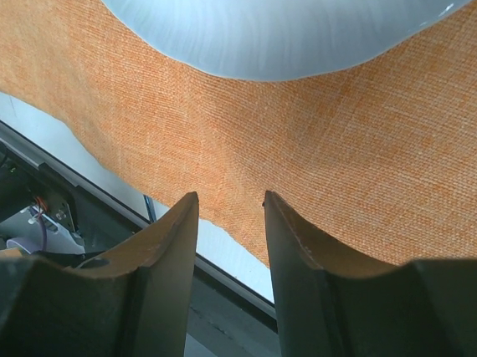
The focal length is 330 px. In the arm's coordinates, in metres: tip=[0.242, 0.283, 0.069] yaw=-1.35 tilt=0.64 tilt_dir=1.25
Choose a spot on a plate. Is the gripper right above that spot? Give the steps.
Plate: pixel (250, 17)
Going straight down, the gripper lands at: (276, 154)
Gap right in the picture ≈ -0.003 m
Gap up in the picture ≈ 0.073 m
Picture right, in the arm's axes = (cos(yaw), sin(yaw)) = (cos(-1.35), sin(-1.35)) = (0.219, -0.976)
Picture up, in the arm's axes = (-sin(yaw), cos(yaw)) = (0.976, 0.219)
Move = gap right · picture right + gap up · picture up = -0.003 · (0.219, -0.976) + 0.073 · (0.976, 0.219) = (0.071, 0.019) m
Target = tip + move = (0.242, 0.283) + (0.071, 0.019) = (0.313, 0.302) m
Distance to move = √(0.071² + 0.019²) = 0.073 m
Lined up (within 0.02 m)? 0.073 ≥ 0.02, so no
